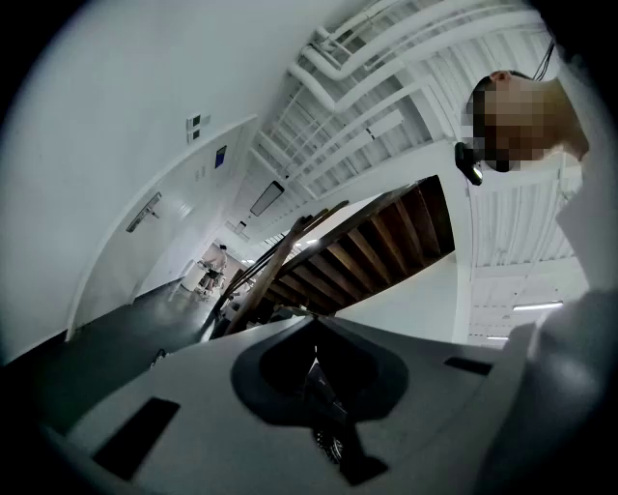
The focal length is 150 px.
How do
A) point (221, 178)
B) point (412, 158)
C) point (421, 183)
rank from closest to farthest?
point (412, 158)
point (421, 183)
point (221, 178)

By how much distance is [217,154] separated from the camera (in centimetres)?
101.5

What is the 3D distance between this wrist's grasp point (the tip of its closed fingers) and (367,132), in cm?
128.1

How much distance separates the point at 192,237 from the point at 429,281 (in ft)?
12.070

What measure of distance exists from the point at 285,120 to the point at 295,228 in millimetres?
1425

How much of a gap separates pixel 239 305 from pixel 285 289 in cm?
69.8

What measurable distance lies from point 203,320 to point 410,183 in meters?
3.596

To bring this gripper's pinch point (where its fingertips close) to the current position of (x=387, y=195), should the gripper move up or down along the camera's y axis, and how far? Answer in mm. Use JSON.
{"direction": "up", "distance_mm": 526}

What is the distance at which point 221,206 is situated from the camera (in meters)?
2.533

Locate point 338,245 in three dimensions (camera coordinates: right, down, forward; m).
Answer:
(0.302, 0.001, 1.641)

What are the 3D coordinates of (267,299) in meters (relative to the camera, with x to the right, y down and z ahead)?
(-0.677, 0.833, 2.093)

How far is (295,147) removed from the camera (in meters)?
1.540

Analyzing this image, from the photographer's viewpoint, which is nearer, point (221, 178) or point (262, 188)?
point (221, 178)

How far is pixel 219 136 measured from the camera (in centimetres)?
80.2

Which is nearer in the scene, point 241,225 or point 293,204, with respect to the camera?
point 293,204

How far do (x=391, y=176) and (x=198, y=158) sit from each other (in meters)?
1.607

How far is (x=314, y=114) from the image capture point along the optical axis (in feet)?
3.752

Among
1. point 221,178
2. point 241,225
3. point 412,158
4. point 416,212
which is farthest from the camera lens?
point 241,225

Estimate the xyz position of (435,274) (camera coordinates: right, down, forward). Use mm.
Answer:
(1589, 377, 1528)

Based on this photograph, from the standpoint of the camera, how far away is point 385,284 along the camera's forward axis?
6.422 ft

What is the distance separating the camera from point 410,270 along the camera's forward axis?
1.777 m

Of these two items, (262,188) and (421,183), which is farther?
(262,188)

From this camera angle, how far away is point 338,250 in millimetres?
1638

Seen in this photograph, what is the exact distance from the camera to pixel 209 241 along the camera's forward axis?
12.936ft

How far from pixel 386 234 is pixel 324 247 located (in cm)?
69.3

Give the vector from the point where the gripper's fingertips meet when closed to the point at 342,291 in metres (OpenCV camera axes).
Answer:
(0.464, 0.675, 2.072)

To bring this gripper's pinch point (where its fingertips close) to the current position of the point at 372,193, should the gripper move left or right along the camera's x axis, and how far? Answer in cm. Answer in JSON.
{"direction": "right", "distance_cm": 61.9}
